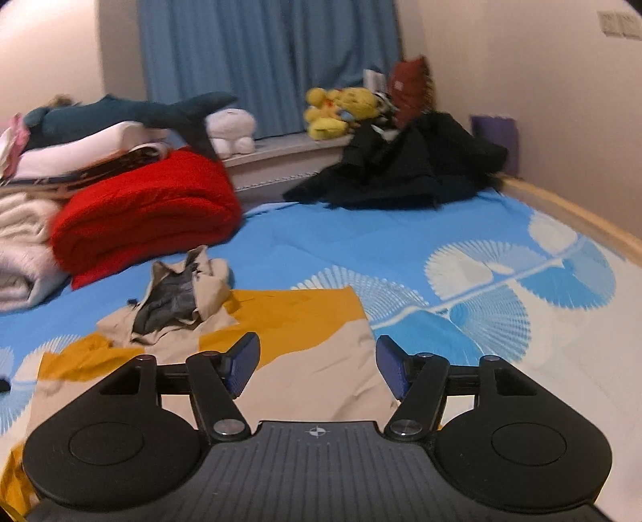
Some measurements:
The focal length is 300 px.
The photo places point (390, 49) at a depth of 163 cm.
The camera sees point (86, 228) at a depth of 63 cm.
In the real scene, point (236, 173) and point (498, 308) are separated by 110 cm, point to point.
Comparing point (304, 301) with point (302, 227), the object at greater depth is point (302, 227).
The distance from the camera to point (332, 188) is 95 cm.
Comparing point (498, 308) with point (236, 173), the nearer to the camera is point (498, 308).
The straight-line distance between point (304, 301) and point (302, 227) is 34 cm.
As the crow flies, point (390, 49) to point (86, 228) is 205 cm.
